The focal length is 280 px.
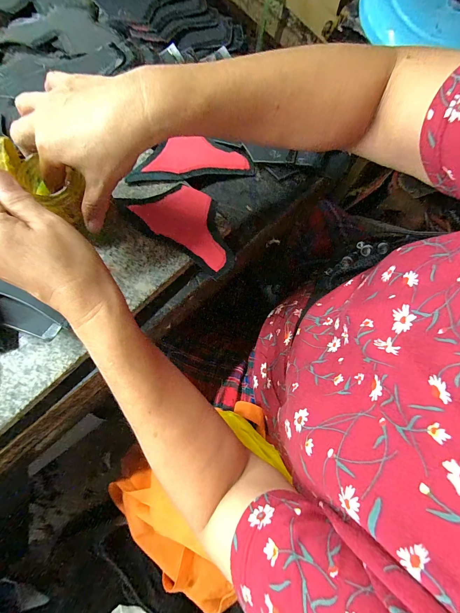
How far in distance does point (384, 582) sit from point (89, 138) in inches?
12.75

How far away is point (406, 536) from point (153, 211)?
34.8 cm

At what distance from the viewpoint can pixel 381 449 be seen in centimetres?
17.8

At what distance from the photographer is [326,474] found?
19.3 cm

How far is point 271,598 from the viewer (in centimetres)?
16.4

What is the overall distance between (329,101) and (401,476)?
0.884ft

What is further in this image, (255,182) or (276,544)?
(255,182)

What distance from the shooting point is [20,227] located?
0.635 feet

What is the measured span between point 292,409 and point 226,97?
26.8 centimetres

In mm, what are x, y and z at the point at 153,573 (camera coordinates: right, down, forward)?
(-123, 431, 451)

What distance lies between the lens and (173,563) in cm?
43.9

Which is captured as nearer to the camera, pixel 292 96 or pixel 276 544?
pixel 276 544

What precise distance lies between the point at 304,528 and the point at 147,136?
295 mm

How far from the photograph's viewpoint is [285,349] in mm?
376

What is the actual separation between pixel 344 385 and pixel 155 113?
25.8cm

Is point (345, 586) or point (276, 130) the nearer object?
point (345, 586)

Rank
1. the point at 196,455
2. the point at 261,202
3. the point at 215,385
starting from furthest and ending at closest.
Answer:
the point at 215,385 → the point at 261,202 → the point at 196,455

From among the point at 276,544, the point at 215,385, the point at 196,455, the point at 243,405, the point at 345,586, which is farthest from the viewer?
the point at 215,385

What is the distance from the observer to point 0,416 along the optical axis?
291 millimetres

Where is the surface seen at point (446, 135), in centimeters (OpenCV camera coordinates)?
(15.4, -12.2, 19.9)

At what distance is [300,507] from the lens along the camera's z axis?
199mm

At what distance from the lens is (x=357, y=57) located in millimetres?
222

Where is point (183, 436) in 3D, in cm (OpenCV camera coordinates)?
(-3.9, 10.8, 23.2)
